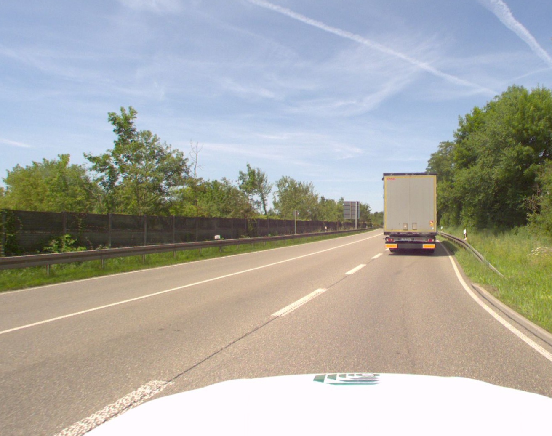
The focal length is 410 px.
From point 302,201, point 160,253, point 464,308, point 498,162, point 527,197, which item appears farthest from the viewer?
point 302,201

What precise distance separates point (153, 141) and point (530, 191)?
80.5ft

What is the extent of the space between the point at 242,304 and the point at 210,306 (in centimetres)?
63

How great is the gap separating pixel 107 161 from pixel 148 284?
740 inches

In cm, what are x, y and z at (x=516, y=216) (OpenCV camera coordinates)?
(2058, -9, 3209)

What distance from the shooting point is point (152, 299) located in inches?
363

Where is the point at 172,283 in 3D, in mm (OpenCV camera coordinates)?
(-2681, 1750, 11589)

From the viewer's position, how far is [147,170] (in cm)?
2392

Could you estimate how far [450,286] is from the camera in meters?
9.52

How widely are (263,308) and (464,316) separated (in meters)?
3.53

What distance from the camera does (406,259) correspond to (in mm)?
17981

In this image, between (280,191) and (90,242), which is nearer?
(90,242)

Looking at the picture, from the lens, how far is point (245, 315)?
7.07m

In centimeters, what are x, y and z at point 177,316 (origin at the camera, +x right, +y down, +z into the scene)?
(-157, 163, 721)

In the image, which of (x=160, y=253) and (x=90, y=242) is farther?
(x=160, y=253)

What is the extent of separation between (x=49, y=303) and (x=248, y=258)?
11.3 m

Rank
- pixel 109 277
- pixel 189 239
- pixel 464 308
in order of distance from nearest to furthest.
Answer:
pixel 464 308 → pixel 109 277 → pixel 189 239

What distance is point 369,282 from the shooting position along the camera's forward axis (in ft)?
34.0

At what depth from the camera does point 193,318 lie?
6998mm

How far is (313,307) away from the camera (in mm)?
7510

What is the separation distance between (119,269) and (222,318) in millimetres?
9136

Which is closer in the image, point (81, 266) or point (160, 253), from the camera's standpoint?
point (81, 266)

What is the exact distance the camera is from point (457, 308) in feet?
23.3
